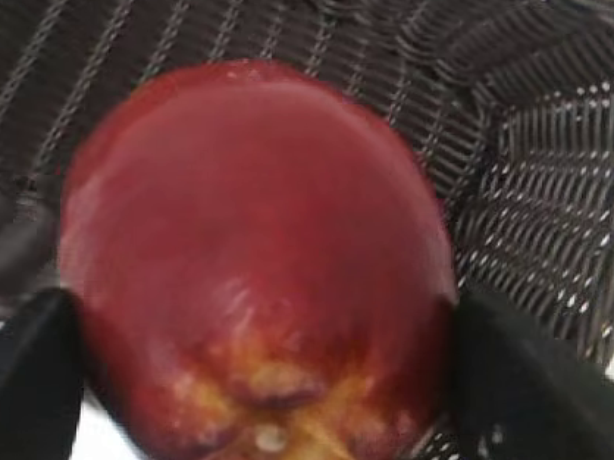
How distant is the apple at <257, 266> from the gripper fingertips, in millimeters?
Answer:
29 millimeters
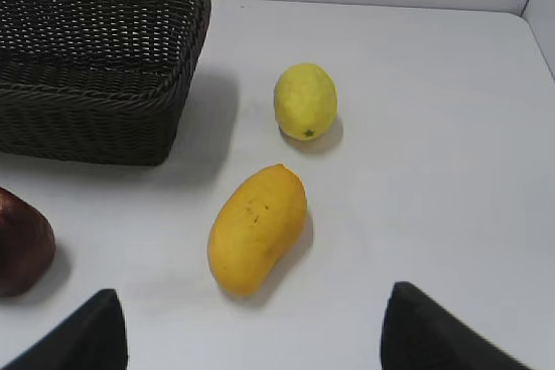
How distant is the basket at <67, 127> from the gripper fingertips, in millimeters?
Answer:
343 millimeters
